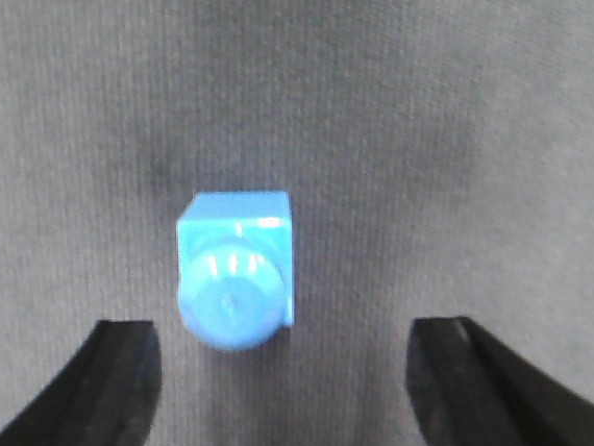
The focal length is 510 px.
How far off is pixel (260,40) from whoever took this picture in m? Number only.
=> 0.157
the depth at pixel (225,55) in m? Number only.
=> 0.158
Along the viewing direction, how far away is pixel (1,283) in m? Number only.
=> 0.176
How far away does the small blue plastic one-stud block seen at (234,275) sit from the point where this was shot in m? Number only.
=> 0.121
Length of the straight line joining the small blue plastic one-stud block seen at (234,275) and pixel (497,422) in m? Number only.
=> 0.065
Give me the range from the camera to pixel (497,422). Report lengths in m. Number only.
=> 0.075
